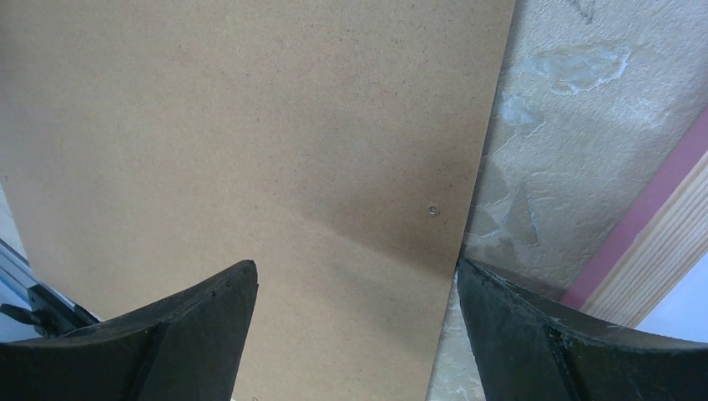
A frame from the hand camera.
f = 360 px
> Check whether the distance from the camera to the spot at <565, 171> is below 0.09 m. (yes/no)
No
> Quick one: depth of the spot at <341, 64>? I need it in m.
0.144 m from the camera.
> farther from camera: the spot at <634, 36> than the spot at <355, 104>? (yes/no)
No
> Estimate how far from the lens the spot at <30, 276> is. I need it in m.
0.393 m or so.
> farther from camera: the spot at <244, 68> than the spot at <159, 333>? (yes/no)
Yes
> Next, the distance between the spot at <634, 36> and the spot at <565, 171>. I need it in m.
Somewhere around 0.042 m.
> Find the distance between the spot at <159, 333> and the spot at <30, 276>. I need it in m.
They're about 0.452 m apart.
